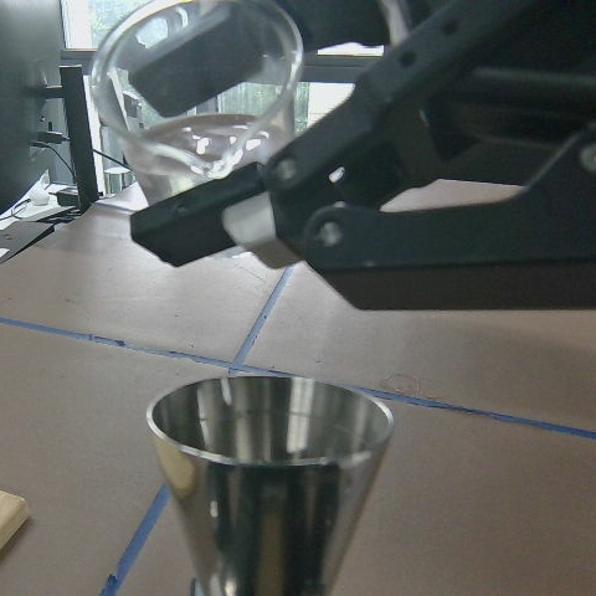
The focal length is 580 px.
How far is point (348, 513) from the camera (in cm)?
21.7
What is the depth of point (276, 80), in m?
0.151
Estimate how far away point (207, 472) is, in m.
0.184
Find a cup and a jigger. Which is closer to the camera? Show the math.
Cup: at (207, 67), depth ≈ 15.4 cm
Jigger: at (296, 497), depth ≈ 18.5 cm
Compare the depths: 15.4 < 18.5
Closer to the camera: cup
